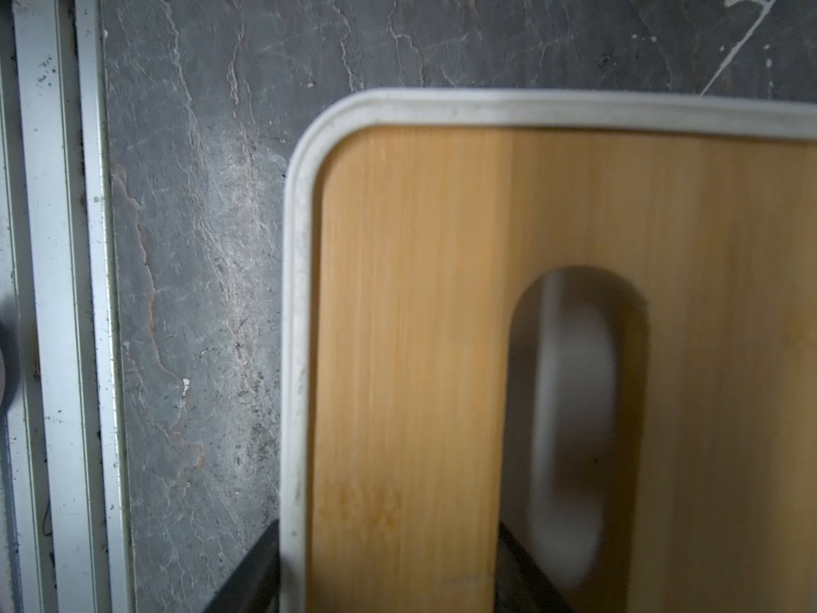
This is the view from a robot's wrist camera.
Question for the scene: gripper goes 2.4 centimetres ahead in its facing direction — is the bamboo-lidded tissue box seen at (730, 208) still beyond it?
no
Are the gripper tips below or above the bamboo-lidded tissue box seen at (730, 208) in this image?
below
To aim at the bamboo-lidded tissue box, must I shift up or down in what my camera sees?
up
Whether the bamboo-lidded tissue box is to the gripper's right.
yes
